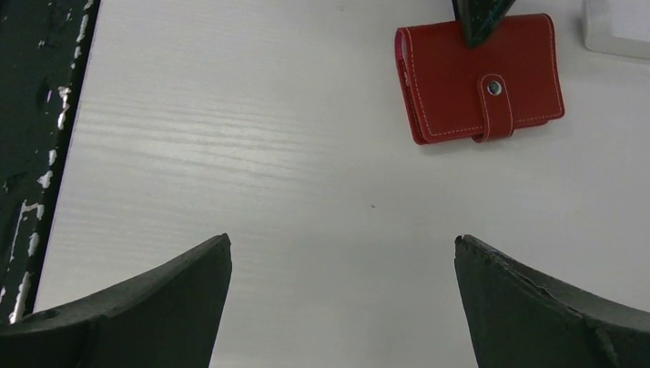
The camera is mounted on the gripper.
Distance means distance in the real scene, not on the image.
The distance from the spot at [54, 155] to the spot at [391, 92] is 19.8 cm.
When the spot at [54, 155] and the spot at [492, 201] are compared by camera distance, the farther is the spot at [492, 201].
Between the spot at [245, 149] and the spot at [83, 83], the distance is 9.7 cm.
